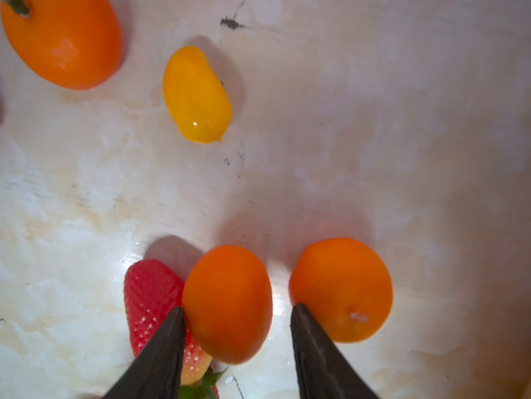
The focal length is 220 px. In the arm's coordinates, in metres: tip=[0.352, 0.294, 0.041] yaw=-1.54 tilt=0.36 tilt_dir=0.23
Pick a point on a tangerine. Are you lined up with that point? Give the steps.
Tangerine: pixel (227, 304)
Going straight down, the gripper lands at: (240, 320)
Offset right in the image ≈ -0.004 m
Offset up in the image ≈ 0.012 m
Image right, in the arm's axes = (cos(yaw), sin(yaw)) = (cos(-1.54), sin(-1.54)) = (0.031, -1.000)
Image up, in the arm's axes = (-sin(yaw), cos(yaw)) = (1.000, 0.031)
Move = offset right × image right + offset up × image up = -0.004 × (0.031, -1.000) + 0.012 × (1.000, 0.031) = (0.012, 0.004) m
Goal = tip + move = (0.352, 0.294) + (0.012, 0.004) = (0.364, 0.298) m
Distance to move = √(0.012² + 0.004²) = 0.013 m
Lined up (within 0.02 m)? 0.013 < 0.02, so yes
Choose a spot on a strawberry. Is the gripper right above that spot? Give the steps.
Strawberry: pixel (152, 304)
Going straight down, the gripper lands at: (240, 320)
Offset right in the image ≈ -0.041 m
Offset up in the image ≈ 0.001 m
Image right, in the arm's axes = (cos(yaw), sin(yaw)) = (cos(-1.54), sin(-1.54)) = (0.031, -1.000)
Image up, in the arm's axes = (-sin(yaw), cos(yaw)) = (1.000, 0.031)
Move = offset right × image right + offset up × image up = -0.041 × (0.031, -1.000) + 0.001 × (1.000, 0.031) = (0.000, 0.041) m
Goal = tip + move = (0.352, 0.294) + (0.000, 0.041) = (0.352, 0.335) m
Distance to move = √(0.000² + 0.041²) = 0.041 m
Lined up (within 0.02 m)? 0.041 ≥ 0.02, so no
